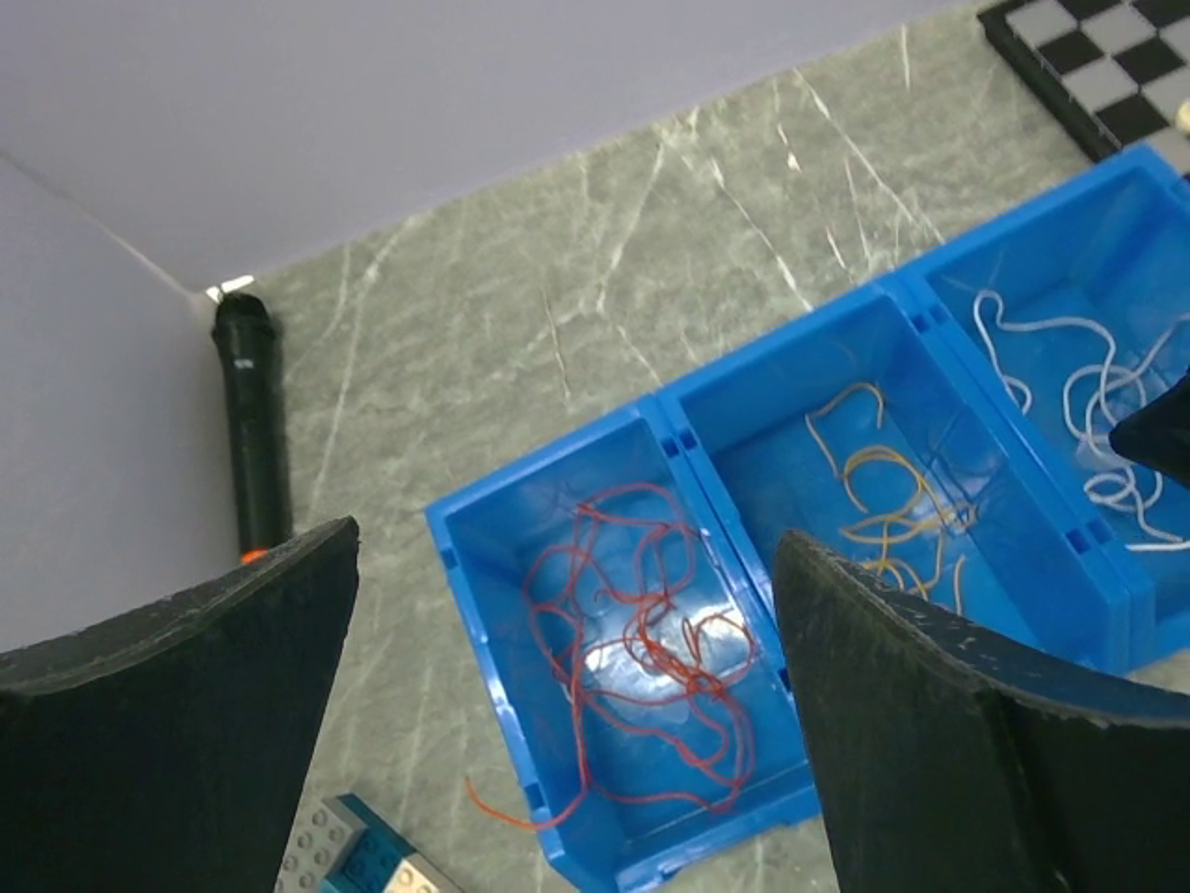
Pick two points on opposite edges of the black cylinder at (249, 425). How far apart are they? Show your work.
Real size ≈ 4.0 cm
Endpoints: (230, 428), (281, 421)
Apparent size = √((281 - 230)² + (428 - 421)²) = 51 px
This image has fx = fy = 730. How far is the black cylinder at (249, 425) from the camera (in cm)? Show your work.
Distance = focal length · real size / apparent size = 730 · 4.0 / 51 = 57.3 cm
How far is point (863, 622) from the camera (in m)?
0.098
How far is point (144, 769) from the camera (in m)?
0.078
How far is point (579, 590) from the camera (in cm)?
50.5
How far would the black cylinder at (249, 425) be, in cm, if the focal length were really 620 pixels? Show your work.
Distance = focal length · real size / apparent size = 620 · 4.0 / 51 = 48.6 cm
